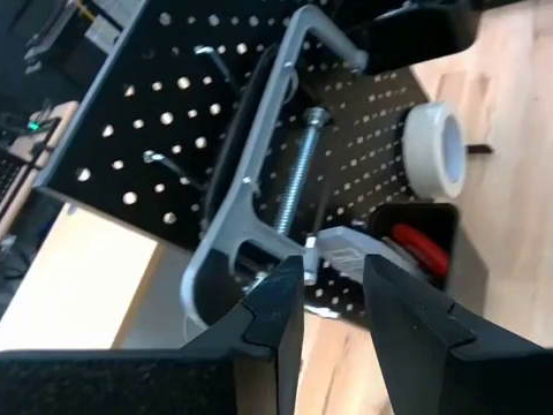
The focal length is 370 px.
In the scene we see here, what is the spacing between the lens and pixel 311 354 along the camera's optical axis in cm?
52.8

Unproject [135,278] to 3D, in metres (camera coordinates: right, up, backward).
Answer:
(-0.336, -0.170, -0.913)

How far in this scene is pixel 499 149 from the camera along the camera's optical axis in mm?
491

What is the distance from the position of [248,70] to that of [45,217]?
210.2 cm

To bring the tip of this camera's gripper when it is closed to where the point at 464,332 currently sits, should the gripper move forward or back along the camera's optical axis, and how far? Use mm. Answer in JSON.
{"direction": "back", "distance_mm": 48}

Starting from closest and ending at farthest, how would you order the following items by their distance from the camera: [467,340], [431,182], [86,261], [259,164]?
1. [467,340]
2. [259,164]
3. [431,182]
4. [86,261]

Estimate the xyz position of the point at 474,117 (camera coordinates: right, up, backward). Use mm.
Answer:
(295, 135, -536)

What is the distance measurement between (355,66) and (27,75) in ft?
8.84

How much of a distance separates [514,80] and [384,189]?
319 millimetres

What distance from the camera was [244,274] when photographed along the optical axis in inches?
8.68

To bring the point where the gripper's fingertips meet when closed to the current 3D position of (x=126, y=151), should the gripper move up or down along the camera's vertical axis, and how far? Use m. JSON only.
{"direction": "up", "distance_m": 0.050}

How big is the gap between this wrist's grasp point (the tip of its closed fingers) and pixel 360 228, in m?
0.25

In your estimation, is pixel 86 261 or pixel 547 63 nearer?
pixel 547 63

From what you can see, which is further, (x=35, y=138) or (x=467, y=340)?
(x=35, y=138)

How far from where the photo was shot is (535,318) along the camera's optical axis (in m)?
0.38

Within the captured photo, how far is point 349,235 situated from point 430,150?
0.21m

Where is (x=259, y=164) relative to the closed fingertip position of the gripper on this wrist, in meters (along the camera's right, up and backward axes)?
(-0.027, 0.046, -0.117)

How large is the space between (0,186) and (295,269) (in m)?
2.24

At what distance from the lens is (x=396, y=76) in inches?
16.34

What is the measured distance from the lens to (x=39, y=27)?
2.39 meters

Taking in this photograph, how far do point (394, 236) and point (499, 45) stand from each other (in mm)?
431

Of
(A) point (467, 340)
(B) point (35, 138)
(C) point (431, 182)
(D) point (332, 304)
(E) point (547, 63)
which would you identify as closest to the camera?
(A) point (467, 340)

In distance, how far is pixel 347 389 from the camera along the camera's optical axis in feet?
1.56

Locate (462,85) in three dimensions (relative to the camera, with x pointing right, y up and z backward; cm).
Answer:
(29.7, 19.4, -57.4)

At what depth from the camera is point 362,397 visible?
460 mm

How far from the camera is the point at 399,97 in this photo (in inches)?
16.46

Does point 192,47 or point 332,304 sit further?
point 332,304
